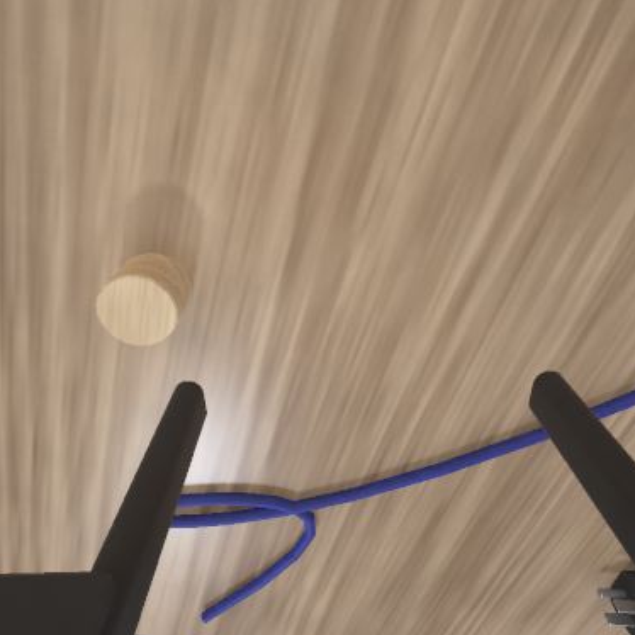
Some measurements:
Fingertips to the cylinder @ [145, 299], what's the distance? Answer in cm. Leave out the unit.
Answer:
9.8
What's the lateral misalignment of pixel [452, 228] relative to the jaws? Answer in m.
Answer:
right by 0.044
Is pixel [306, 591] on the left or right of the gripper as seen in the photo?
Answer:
left
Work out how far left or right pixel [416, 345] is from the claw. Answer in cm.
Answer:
right by 3.5
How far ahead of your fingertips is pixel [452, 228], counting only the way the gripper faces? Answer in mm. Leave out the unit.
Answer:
90
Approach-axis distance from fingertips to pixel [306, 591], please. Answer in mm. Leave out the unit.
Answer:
89
